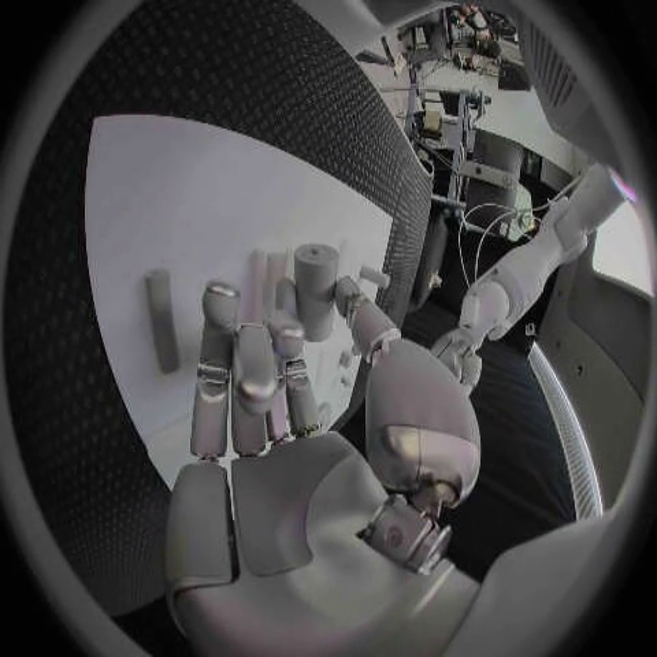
Input: Is the thin peg at (163, 319) further away from the camera than the spot at (247, 216)?
Output: no
Input: Is the spot at (173, 281) further away from the camera than the spot at (487, 286)?
Output: no
Input: Is the spot at (360, 233) further away from the camera than the spot at (346, 158)?
Output: yes
Input: Is the spot at (378, 152) further away from the camera than the spot at (337, 385)?
Output: no
Input: Distance from the spot at (487, 286) to the spot at (378, 152)? (Unit: cm) Just the number.
Output: 30.4
